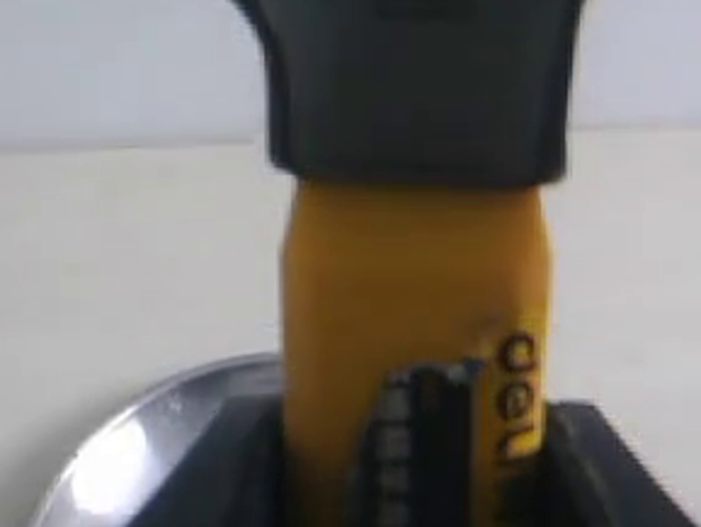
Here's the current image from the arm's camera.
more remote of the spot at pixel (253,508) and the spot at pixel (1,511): The spot at pixel (1,511).
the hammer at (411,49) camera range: 90 millimetres.
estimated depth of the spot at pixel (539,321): 101 millimetres.
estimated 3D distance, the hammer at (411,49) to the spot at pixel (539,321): 26 millimetres.
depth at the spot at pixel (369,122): 93 millimetres.
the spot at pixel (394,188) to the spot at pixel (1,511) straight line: 396 millimetres.
